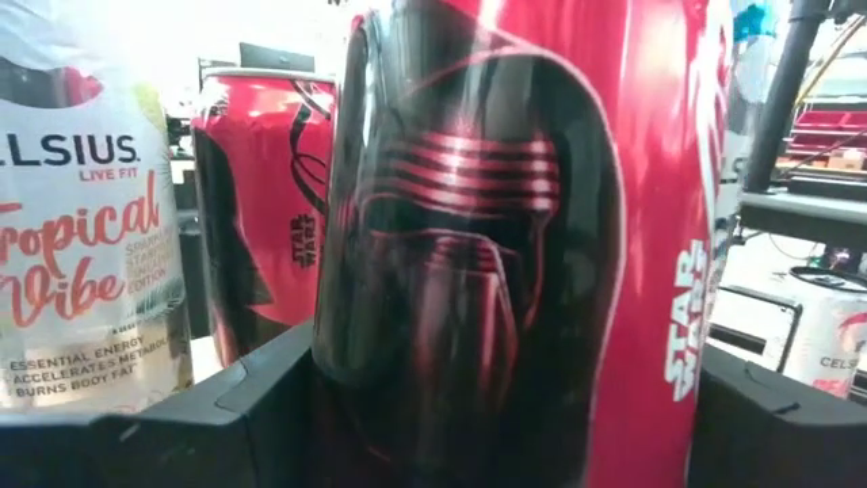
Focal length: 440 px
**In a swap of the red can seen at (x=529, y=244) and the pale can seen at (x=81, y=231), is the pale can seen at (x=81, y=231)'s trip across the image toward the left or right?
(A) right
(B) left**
A

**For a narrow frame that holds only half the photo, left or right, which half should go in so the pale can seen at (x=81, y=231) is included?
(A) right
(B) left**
B

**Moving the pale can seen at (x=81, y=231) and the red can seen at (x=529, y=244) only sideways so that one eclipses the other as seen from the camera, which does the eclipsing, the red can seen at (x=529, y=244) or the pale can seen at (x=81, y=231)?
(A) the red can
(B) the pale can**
A

